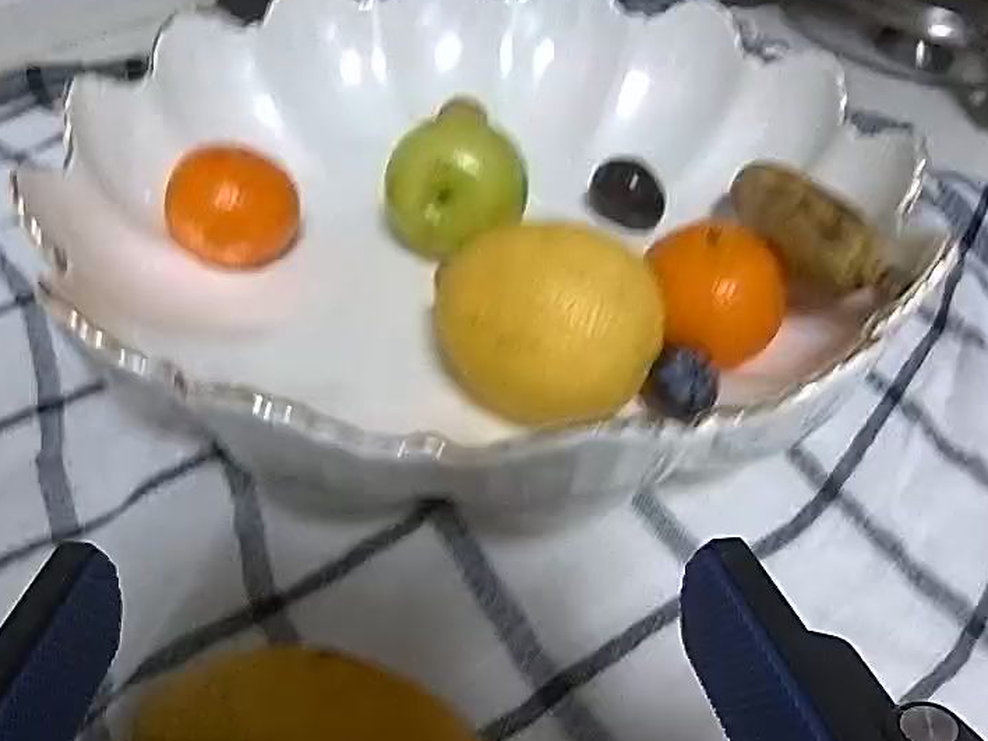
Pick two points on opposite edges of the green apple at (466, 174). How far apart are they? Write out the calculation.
Physical span: about 5.0 cm
Edges: (390, 231), (511, 141)
Span in the image = sqrt((511 - 390)^2 + (231 - 141)^2) = 151 px
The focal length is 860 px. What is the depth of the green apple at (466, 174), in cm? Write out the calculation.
Distance = focal length * physical span / span in the image = 860 * 5.0 / 151 = 28.5 cm
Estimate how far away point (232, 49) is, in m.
0.34
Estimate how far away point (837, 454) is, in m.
0.23
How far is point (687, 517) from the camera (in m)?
0.22
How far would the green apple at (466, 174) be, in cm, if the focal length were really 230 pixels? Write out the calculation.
Distance = focal length * physical span / span in the image = 230 * 5.0 / 151 = 7.6 cm
